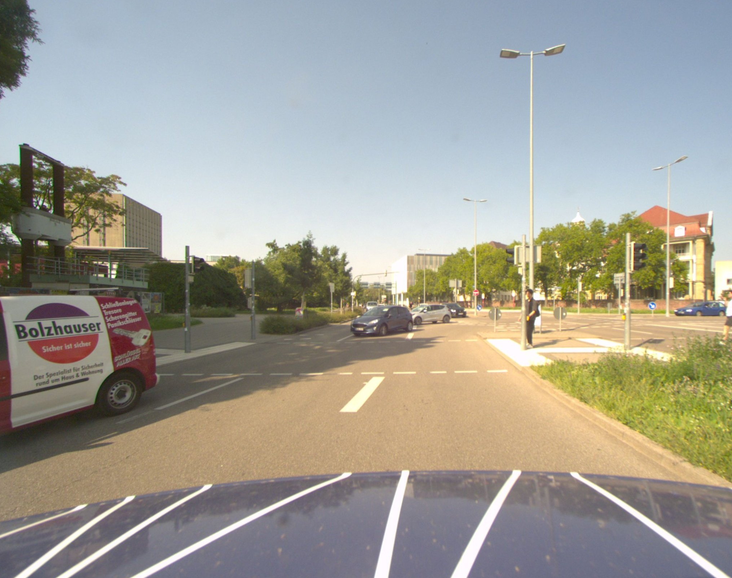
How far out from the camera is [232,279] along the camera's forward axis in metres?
47.9

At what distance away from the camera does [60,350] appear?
4642 millimetres

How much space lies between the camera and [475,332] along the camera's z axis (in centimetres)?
1655

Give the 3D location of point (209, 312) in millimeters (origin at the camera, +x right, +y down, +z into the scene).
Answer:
(-13782, 2236, 31682)

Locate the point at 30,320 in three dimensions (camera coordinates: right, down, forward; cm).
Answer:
(-397, 40, 451)

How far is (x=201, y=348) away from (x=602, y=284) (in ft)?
222

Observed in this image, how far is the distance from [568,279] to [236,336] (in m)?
69.5

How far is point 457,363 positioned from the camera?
8.54 m

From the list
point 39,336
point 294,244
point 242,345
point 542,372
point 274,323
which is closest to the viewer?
point 39,336

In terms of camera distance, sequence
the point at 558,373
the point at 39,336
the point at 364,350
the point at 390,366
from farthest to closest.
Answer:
1. the point at 364,350
2. the point at 390,366
3. the point at 558,373
4. the point at 39,336

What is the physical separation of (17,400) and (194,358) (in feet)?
24.2

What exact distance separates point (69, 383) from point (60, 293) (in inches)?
639

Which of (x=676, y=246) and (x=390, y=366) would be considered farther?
(x=676, y=246)

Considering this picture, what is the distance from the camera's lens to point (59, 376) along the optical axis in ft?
14.9

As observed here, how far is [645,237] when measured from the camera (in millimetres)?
54121

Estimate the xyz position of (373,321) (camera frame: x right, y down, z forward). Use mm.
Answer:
(463, 1540, 15424)

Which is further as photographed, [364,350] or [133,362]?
[364,350]

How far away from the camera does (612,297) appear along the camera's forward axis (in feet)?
222

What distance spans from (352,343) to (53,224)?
22.9 meters

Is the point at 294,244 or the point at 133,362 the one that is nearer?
the point at 133,362

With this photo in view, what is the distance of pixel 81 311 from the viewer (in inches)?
200

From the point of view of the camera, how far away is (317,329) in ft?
69.1

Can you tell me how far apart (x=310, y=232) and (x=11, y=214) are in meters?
12.4
